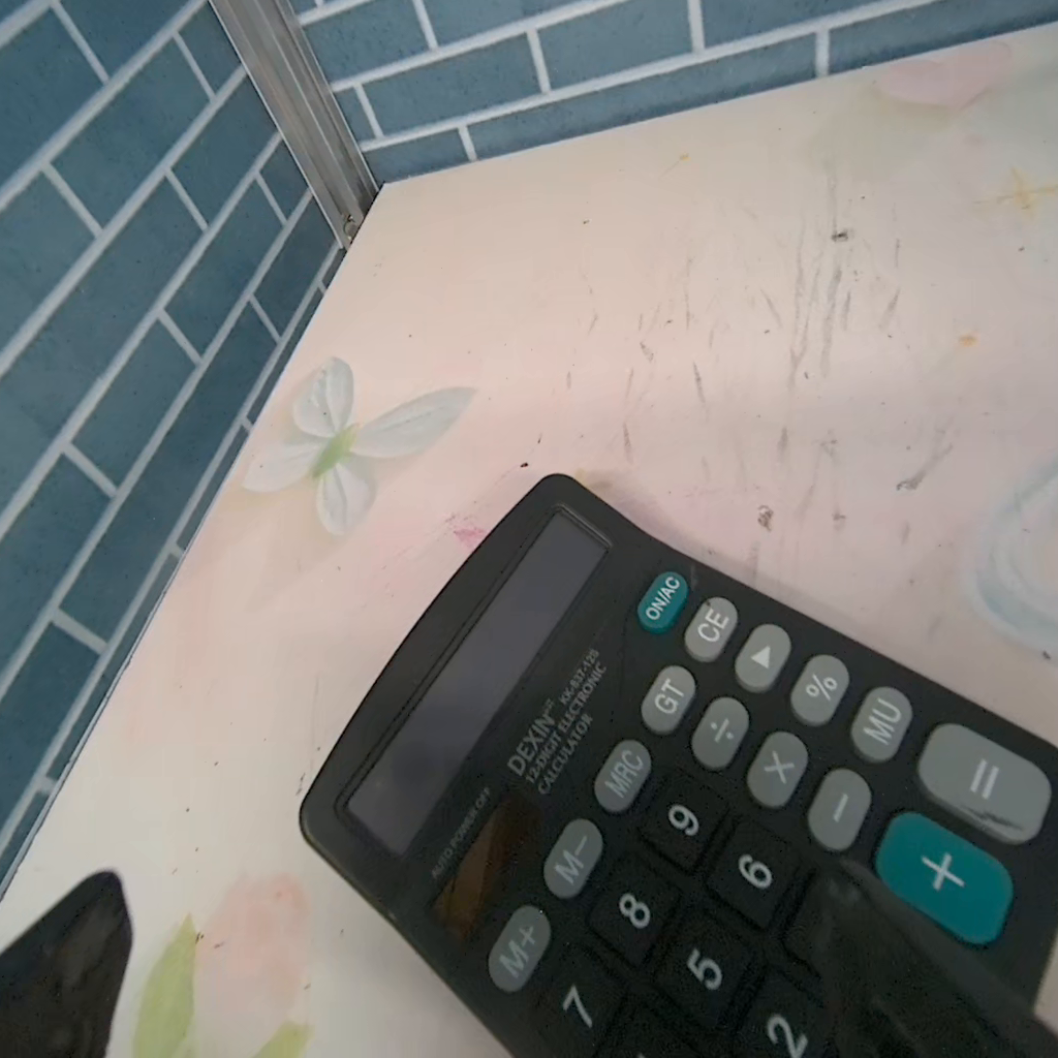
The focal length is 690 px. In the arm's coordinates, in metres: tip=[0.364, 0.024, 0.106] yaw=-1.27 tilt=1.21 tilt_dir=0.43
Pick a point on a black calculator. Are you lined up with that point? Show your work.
Black calculator: pixel (681, 763)
Where the gripper would land if lowered vertically: (583, 996)
Offset right in the picture ~ 0.030 m
Offset up in the picture ~ 0.043 m
Picture right, in the arm's axes = (cos(yaw), sin(yaw)) = (cos(-1.27), sin(-1.27)) = (0.296, -0.955)
Picture up, in the arm's axes = (-sin(yaw), cos(yaw)) = (0.955, 0.296)
Move = offset right * picture right + offset up * picture up = 0.030 * (0.296, -0.955) + 0.043 * (0.955, 0.296) = (0.050, -0.016) m
Target = tip + move = (0.364, 0.024) + (0.050, -0.016) = (0.414, 0.008) m
Length of the move = sqrt(0.050**2 + (-0.016)**2) = 0.052 m
Lined up (within 0.02 m)? 0.052 >= 0.02, so no
